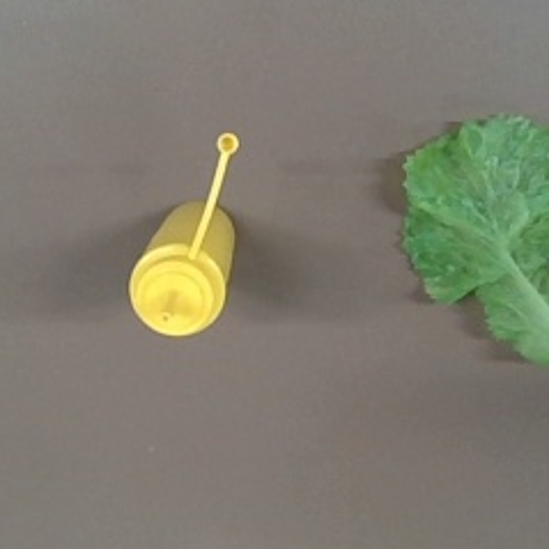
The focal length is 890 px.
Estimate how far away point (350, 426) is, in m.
0.602
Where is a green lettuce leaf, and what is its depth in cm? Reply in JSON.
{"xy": [495, 196], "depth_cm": 54.2}
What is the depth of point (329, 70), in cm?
54.8
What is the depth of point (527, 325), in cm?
54.9
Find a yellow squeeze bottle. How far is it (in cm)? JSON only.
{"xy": [178, 283], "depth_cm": 42.7}
